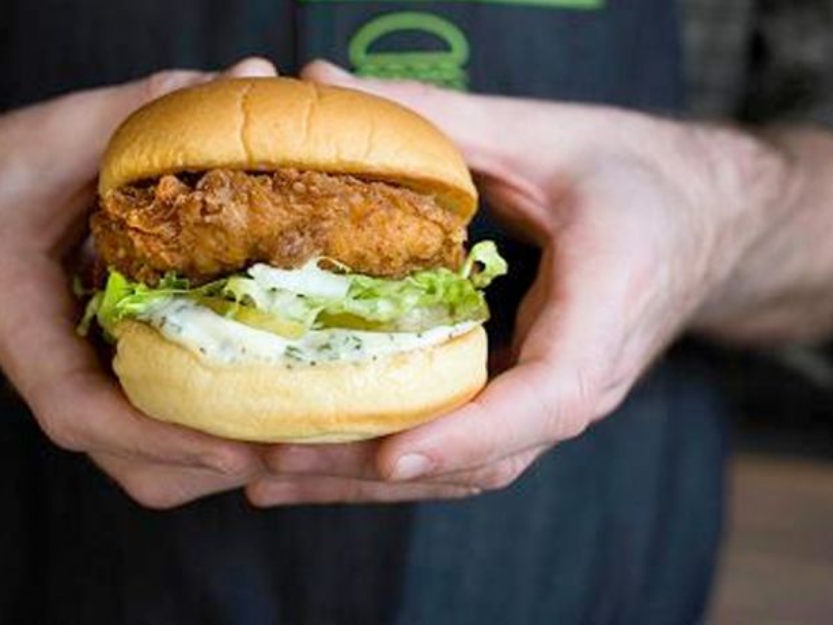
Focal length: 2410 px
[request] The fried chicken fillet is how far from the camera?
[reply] 0.663 m.
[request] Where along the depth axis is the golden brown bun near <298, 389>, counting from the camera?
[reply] 0.649 m.
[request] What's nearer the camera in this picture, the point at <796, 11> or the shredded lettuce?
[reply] The shredded lettuce.
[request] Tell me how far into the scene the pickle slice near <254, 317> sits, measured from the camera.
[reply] 0.662 m.
